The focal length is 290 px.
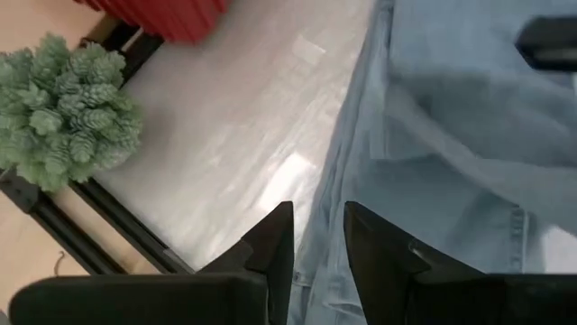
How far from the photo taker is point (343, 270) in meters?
0.29

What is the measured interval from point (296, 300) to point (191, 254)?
137mm

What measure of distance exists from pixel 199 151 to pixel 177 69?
121mm

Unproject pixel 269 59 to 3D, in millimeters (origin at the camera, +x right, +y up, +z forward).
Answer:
(-29, 141, 389)

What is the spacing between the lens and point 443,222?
30.7cm

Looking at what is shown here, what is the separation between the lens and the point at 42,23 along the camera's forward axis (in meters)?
0.43

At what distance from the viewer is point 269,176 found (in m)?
0.36

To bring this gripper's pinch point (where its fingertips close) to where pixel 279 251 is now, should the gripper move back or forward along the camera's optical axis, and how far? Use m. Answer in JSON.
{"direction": "back", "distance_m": 0.041}

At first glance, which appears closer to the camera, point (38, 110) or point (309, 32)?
point (38, 110)

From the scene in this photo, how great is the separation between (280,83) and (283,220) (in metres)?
0.32

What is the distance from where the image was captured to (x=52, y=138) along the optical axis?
28.9cm

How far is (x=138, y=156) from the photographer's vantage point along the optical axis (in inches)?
14.78

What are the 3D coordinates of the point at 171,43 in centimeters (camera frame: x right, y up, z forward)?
(-16.6, 16.9, 40.5)

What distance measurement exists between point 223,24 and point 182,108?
5.19 inches

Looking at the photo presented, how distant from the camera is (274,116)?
373mm

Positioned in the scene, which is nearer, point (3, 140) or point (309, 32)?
point (3, 140)

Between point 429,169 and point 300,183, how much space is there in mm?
146

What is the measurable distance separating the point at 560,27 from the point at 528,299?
0.21 metres

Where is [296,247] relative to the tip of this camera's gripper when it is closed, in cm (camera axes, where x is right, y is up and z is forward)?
(-0.4, -7.5, 22.1)

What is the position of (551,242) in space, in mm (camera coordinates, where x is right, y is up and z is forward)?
(279, -83, 309)

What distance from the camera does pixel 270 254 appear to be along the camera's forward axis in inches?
2.62

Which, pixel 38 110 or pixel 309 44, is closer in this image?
pixel 38 110

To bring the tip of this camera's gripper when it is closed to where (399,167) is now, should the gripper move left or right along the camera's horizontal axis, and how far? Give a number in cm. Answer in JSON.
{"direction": "right", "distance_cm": 11.2}

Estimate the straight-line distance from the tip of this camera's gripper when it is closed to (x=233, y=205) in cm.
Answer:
26.2

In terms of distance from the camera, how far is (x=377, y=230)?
0.08 metres
